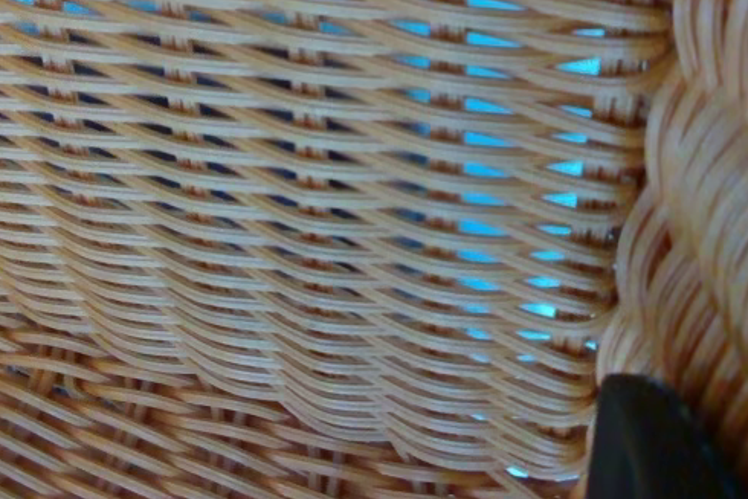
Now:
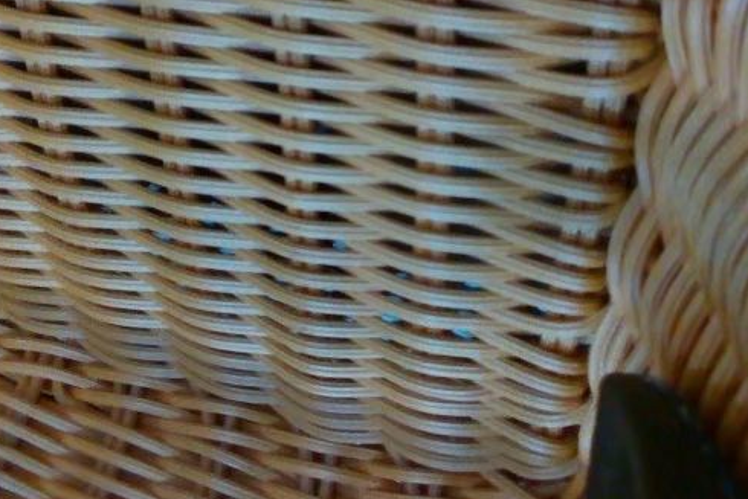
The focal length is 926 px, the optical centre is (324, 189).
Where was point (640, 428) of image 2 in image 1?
on the gripper
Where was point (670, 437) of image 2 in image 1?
on the gripper
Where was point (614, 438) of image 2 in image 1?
on the gripper
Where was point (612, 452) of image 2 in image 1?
on the gripper
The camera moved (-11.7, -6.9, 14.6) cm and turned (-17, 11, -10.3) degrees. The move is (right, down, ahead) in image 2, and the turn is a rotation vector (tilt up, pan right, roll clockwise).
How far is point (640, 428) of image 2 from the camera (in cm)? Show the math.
In image 1: it moves with the camera, so can't triangulate
Estimated depth: about 10.7 cm
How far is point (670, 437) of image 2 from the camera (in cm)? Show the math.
In image 1: it moves with the camera, so can't triangulate
Estimated depth: about 10.5 cm
